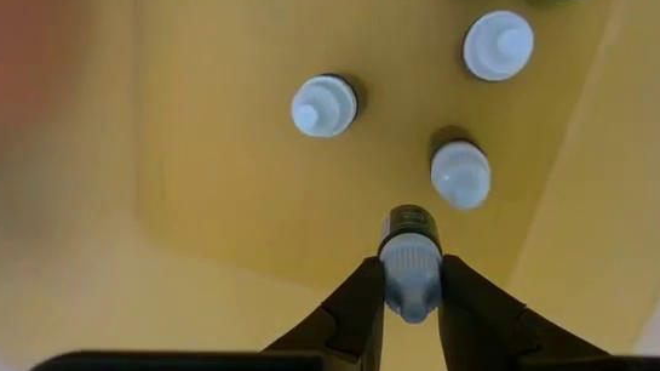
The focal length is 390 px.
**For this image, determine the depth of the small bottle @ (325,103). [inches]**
That's 4.1 in.

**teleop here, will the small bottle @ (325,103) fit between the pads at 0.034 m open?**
yes

